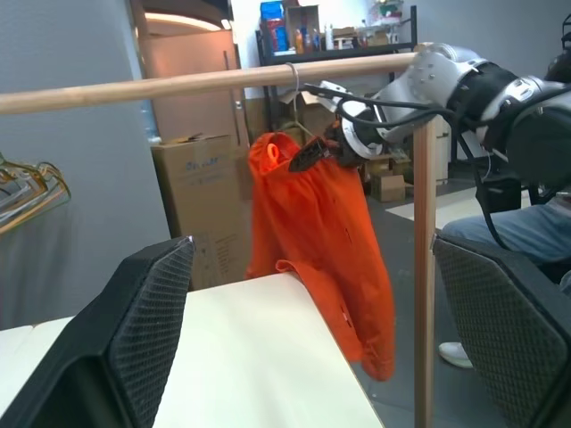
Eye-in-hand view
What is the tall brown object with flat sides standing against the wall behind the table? A cardboard box
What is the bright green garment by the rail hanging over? The garment is orange, over a white tabletop
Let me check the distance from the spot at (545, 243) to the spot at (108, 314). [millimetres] ~1168 millimetres
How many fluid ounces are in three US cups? 24 fluid ounces
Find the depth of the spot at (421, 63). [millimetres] ~351 millimetres
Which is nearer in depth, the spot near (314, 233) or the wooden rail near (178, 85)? the wooden rail
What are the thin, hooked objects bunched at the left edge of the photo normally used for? Hanging up clothes
